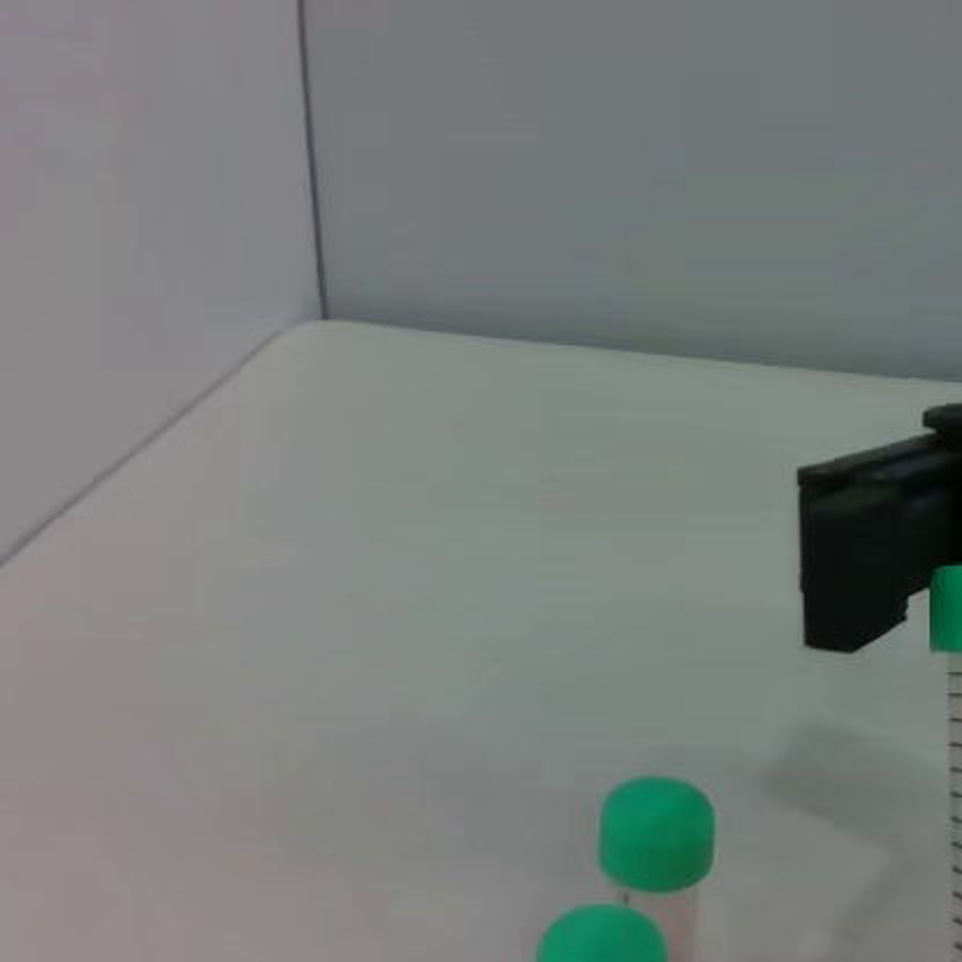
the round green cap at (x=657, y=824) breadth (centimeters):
2
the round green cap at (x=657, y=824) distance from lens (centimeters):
25
